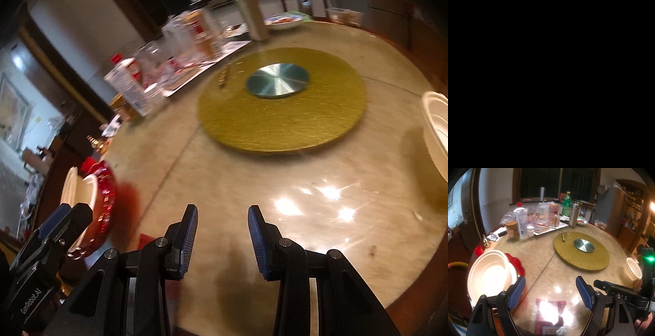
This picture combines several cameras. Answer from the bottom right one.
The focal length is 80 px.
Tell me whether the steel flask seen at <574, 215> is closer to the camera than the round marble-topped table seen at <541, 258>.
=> No
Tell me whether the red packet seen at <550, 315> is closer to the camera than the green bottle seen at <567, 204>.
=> Yes
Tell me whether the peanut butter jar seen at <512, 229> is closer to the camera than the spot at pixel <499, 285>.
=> No
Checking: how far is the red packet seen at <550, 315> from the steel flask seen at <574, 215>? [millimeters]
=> About 628 mm
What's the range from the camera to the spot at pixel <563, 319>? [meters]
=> About 0.169 m
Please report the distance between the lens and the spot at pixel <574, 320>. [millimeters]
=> About 166 mm
